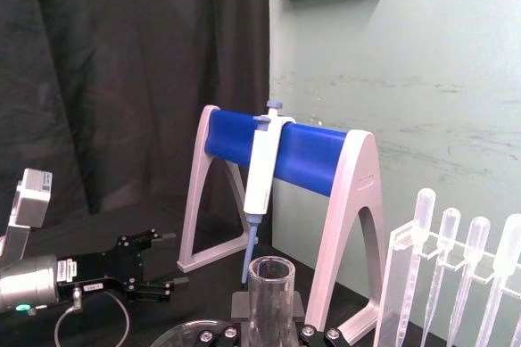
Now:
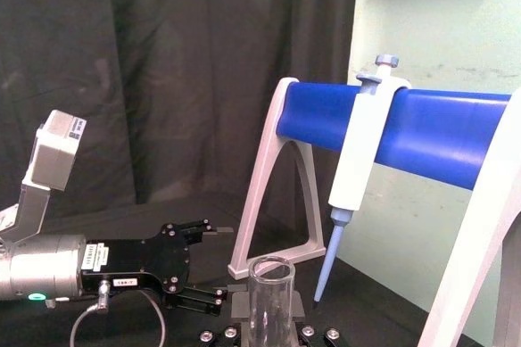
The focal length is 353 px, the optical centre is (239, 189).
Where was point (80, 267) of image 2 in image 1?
[56, 280]
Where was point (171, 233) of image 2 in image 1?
[126, 243]
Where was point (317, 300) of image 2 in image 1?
[243, 282]
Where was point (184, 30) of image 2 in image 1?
[118, 55]
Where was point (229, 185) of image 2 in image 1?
[174, 187]
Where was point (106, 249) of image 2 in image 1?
[74, 263]
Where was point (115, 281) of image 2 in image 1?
[85, 287]
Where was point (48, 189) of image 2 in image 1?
[28, 227]
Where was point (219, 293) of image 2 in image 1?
[167, 286]
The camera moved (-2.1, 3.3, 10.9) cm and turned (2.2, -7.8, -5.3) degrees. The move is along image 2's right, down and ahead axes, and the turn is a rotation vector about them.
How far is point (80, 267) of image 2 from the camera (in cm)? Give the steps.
In image 1: (56, 280)
Lens distortion: small
Corrected for the turn = (56, 280) rotated by (-2.2, 7.8, 5.3) degrees = (104, 274)
Parallax in x = 104 − 80 = 24 px
Pixels from centre = 104 − 239 = -135 px
Depth = (focal length × move right − pixels from centre × move ahead) ÷ parallax = (353 × (-2.1) − (-135) × 10.9) ÷ 24 = (-741.3 − (-1471.5)) ÷ 24 = 730.2 ÷ 24 = 30.4 cm
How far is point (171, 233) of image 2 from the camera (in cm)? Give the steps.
In image 1: (126, 243)
Lens distortion: small
Corrected for the turn = (126, 243) rotated by (-2.2, 7.8, 5.3) degrees = (172, 247)
Parallax in y = 247 − 233 = 14 px
Pixels from centre = 247 − 189 = 58 px
Depth = (focal length × move down − pixels from centre × move ahead) ÷ parallax = (353 × 3.3 − 58 × 10.9) ÷ 14 = (1164.9 − 632.2) ÷ 14 = 532.7 ÷ 14 = 38.1 cm
